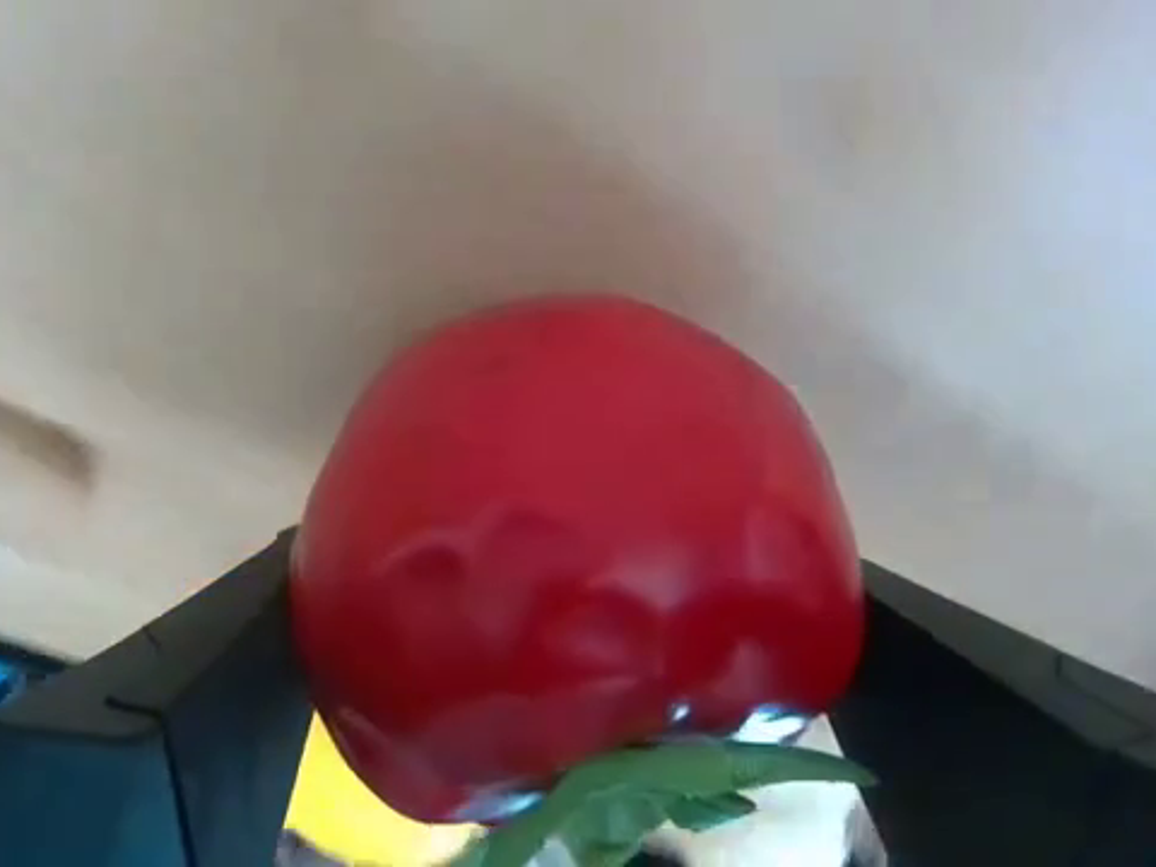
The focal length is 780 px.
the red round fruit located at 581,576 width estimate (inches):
2.4
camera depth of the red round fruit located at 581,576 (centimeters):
7.1
